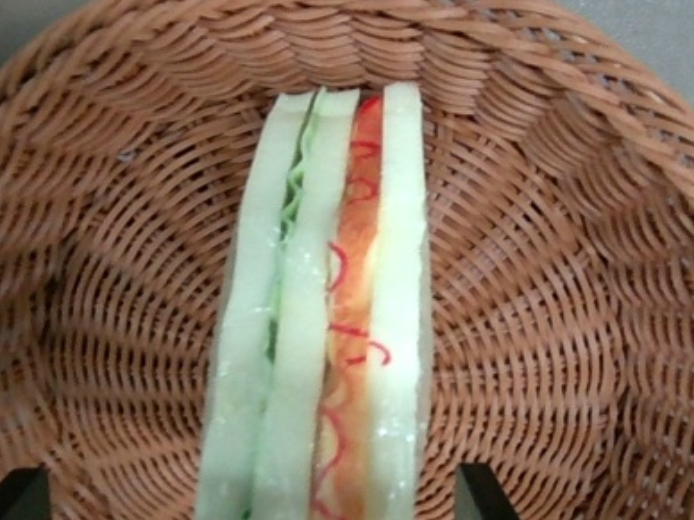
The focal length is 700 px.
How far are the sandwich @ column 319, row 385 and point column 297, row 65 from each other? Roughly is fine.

about 11 centimeters

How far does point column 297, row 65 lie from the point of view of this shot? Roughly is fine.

about 22 centimeters

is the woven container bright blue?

no, the woven container is reddish-brown.

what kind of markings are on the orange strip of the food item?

it has thin, curvy red squiggles on it.

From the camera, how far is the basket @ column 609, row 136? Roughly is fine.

about 19 centimeters

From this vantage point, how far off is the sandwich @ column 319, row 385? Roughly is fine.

about 16 centimeters

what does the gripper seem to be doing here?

it seems to be either picking up the long item from the container or placing it there.

